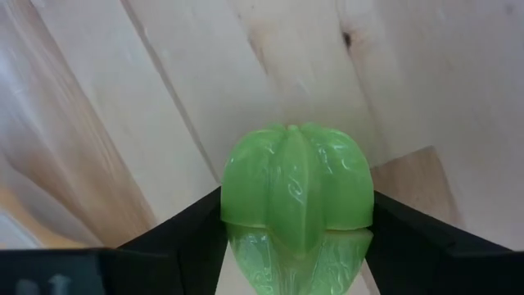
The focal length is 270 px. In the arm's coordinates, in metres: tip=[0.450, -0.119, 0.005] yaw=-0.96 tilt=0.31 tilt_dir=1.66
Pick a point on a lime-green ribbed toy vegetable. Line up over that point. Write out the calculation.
Lime-green ribbed toy vegetable: at (297, 185)
Where the gripper would land: (289, 196)
Gap right in the picture: about 0.007 m
Gap up in the picture: about 0.013 m
Picture right, in the arm's axes = (cos(yaw), sin(yaw)) = (cos(-0.96), sin(-0.96)) = (0.574, -0.819)
Picture up, in the arm's axes = (-sin(yaw), cos(yaw)) = (0.819, 0.574)
Move = gap right * picture right + gap up * picture up = 0.007 * (0.574, -0.819) + 0.013 * (0.819, 0.574) = (0.015, 0.002) m
Target = tip + move = (0.450, -0.119) + (0.015, 0.002) = (0.465, -0.117) m
Distance to move = sqrt(0.015^2 + 0.002^2) = 0.015 m
Lined up before the move (within 0.02 m)? 0.015 < 0.02, so yes
